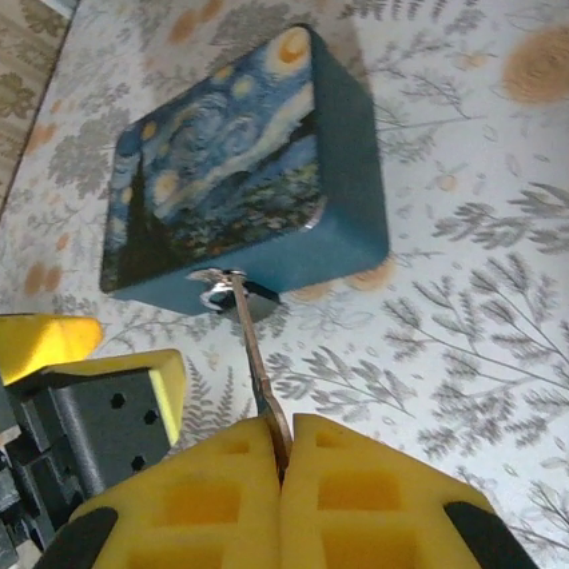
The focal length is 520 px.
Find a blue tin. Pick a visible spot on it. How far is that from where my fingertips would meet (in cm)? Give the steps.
Where the fingertips would meet: pixel (278, 446), depth: about 9.3 cm
Blue tin: pixel (251, 174), depth: about 27.8 cm
Ahead = object depth - fingertip depth = 27.8 - 9.3 = 18.5 cm
Right of the fingertips: about -1.2 cm
Down from the fingertips: about -7.5 cm
Total distance = sqrt(ahead^2 + right^2 + down^2) = sqrt(18.5^2 + (-1.2)^2 + (-7.5)^2) = 20.0 cm
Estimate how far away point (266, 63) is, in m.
0.297
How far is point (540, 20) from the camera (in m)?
0.283
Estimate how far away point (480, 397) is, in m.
0.243
